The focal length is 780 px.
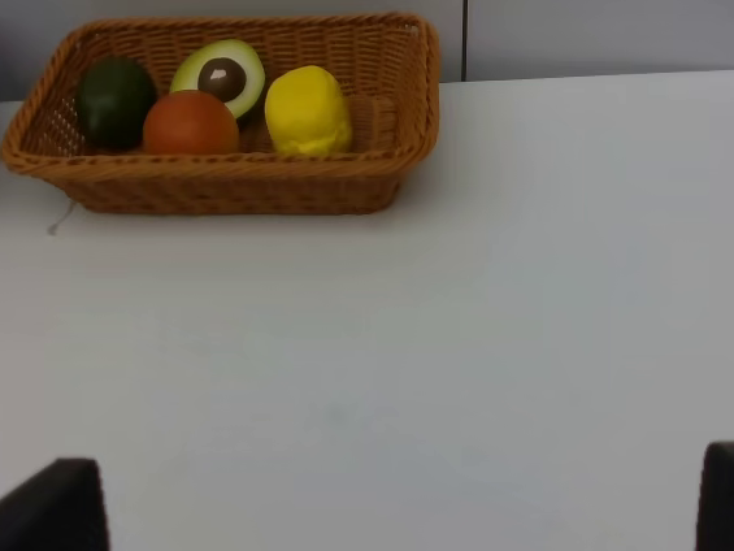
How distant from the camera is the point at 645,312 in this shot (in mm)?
472

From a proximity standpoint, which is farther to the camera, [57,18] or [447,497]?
[57,18]

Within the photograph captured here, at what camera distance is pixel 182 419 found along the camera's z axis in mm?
447

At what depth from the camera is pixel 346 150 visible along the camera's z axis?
577 mm

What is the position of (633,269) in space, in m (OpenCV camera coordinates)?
(0.169, -0.004, 0.498)

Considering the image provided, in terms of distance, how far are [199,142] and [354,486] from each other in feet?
0.871

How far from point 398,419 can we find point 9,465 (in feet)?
0.710

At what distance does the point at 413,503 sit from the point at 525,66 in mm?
436

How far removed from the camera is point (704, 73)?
63.7 centimetres

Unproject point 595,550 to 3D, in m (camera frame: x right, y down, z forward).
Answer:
(0.109, 0.132, 0.374)

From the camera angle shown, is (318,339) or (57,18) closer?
(318,339)

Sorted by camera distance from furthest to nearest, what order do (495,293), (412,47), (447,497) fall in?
(412,47) → (495,293) → (447,497)

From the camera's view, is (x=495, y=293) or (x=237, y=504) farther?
(x=495, y=293)

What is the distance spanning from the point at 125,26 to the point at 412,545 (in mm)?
474

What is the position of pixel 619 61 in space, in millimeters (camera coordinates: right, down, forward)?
(218, -185, 684)

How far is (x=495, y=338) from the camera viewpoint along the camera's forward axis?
0.467 meters

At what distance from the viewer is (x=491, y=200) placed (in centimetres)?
55.5

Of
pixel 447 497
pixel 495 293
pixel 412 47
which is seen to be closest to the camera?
pixel 447 497

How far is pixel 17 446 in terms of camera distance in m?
0.446

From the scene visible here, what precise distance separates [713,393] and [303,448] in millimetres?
227

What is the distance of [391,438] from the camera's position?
0.426m

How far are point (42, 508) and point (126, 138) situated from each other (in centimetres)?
53.8

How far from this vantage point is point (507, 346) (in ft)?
1.516
